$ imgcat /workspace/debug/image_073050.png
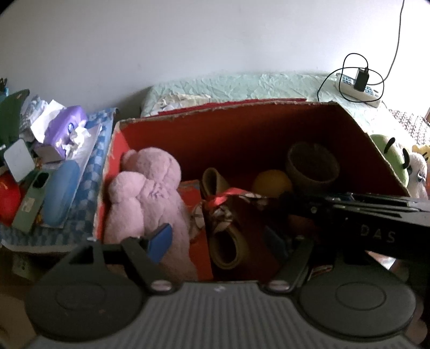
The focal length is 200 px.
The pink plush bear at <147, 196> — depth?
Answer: 164 mm
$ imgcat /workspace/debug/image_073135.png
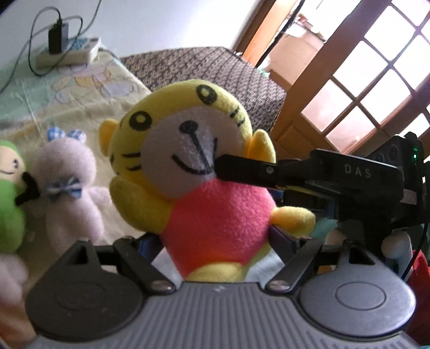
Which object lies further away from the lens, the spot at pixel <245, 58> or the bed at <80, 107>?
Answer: the spot at pixel <245, 58>
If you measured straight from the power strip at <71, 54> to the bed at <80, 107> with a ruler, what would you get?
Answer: 176 mm
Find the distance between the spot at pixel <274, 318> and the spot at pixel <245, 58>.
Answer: 1375 mm
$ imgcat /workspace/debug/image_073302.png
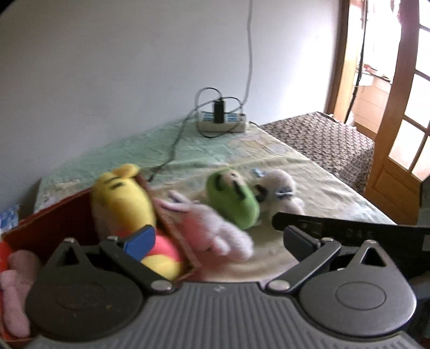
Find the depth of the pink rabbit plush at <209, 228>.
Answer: 283 mm
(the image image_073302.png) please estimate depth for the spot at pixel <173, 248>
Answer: 190 mm
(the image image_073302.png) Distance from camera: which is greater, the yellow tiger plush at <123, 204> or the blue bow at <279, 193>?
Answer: the blue bow
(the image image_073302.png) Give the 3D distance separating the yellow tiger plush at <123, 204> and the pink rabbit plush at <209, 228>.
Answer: 138 mm
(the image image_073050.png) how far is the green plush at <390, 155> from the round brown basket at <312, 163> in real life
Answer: 156 mm
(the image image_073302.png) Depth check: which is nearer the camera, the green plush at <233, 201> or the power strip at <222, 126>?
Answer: the green plush
